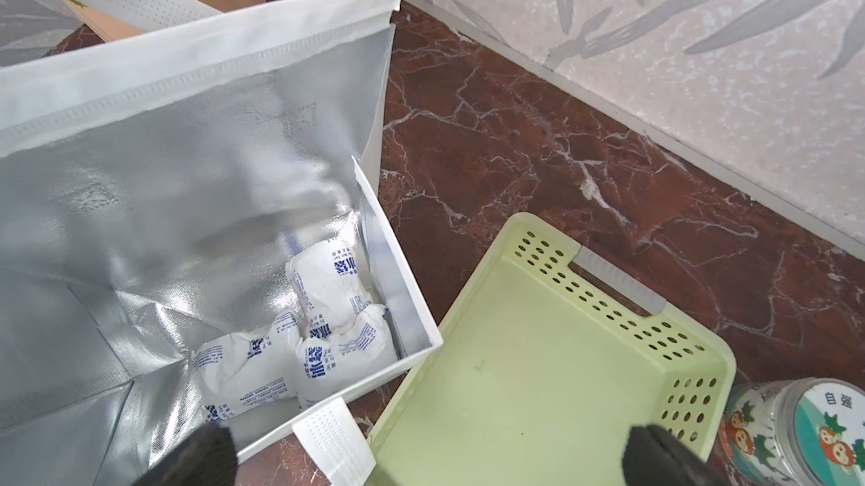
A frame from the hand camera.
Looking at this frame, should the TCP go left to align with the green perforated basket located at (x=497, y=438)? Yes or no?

No.

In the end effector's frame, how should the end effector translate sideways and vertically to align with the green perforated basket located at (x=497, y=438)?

Right 60 millimetres, down 260 millimetres.

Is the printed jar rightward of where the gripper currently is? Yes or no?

Yes.

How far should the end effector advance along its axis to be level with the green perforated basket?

Around 188 millimetres.

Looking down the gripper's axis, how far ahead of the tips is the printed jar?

Around 144 millimetres.

